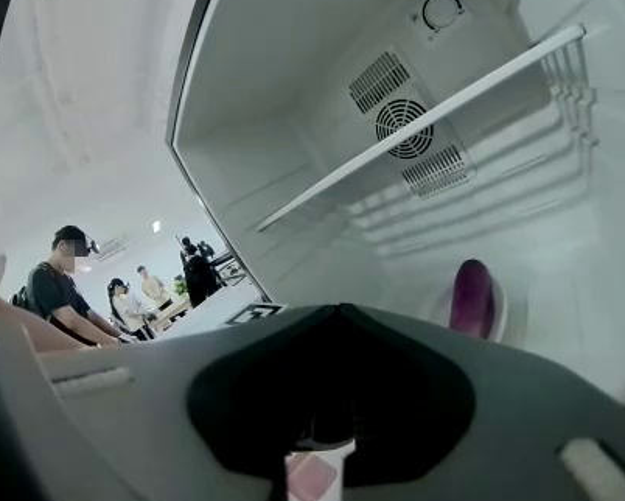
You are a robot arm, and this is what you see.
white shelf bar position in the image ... (431,117)
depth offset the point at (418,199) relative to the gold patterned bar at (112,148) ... Can't see any gold patterned bar.
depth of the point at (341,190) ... 41.0 cm.
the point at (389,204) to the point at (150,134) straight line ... 461.3 cm.
